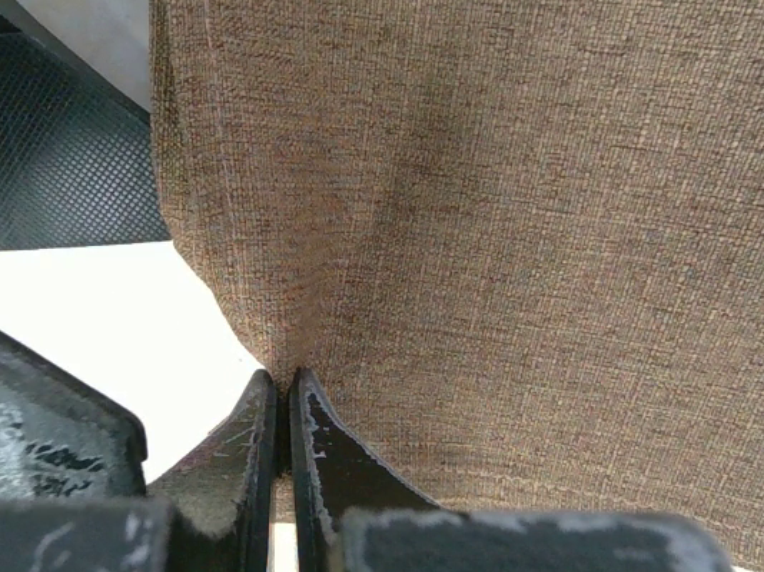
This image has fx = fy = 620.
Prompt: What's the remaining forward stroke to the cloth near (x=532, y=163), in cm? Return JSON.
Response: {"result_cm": 2.7}

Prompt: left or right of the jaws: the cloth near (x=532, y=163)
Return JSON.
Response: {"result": "right"}

